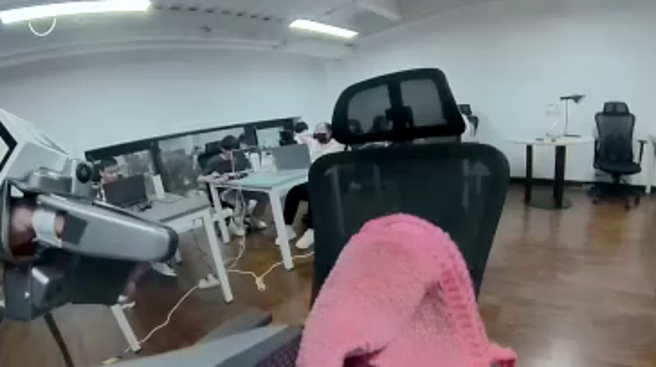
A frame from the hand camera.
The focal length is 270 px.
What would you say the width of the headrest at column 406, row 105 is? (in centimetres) 16.3cm
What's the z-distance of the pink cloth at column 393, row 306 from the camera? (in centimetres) 9.6cm
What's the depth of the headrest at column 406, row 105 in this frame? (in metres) 0.608m
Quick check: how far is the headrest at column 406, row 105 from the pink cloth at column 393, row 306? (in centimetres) 60.5cm
